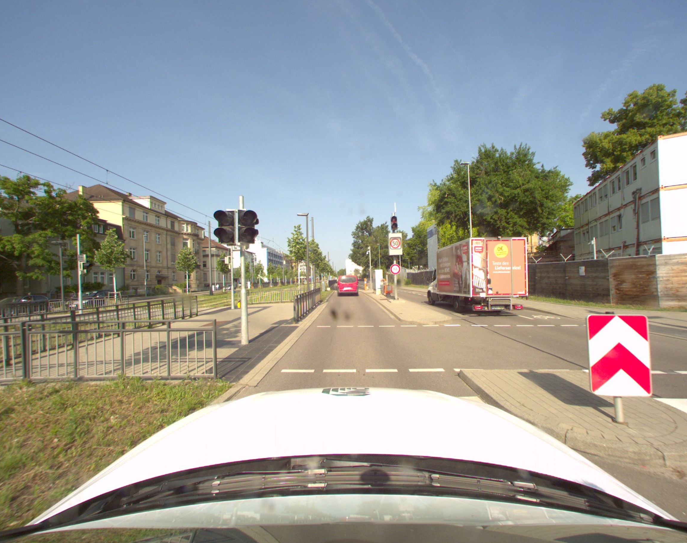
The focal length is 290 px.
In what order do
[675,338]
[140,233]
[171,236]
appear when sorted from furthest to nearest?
[171,236] → [140,233] → [675,338]

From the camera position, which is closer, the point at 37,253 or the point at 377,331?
the point at 377,331

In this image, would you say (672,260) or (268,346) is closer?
(268,346)

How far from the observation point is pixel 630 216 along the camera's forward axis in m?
19.7

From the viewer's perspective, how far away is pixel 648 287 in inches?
455

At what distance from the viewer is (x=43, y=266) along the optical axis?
33265 millimetres

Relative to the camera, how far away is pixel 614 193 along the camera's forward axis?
22.6 m

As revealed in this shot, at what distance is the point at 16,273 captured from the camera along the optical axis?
32.2 metres

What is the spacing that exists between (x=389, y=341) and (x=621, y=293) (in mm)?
12145

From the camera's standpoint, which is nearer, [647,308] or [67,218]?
[647,308]

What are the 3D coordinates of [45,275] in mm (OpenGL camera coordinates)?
(-37159, -540, -35743)

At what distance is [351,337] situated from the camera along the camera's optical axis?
742 centimetres

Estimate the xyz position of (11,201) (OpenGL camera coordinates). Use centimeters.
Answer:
(-3322, 691, -2882)

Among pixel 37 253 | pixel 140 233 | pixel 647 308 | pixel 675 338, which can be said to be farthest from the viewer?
pixel 140 233

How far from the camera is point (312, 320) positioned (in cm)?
1040

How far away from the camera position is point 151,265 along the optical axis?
5596 cm

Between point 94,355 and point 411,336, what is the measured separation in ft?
23.5

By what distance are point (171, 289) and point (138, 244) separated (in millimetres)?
9917

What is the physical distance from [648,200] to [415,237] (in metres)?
62.9

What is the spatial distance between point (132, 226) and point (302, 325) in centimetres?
5658

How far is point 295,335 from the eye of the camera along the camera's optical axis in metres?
7.75

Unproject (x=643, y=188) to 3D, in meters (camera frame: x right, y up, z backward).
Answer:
(18.53, 5.07, -18.15)

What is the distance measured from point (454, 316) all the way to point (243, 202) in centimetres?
856
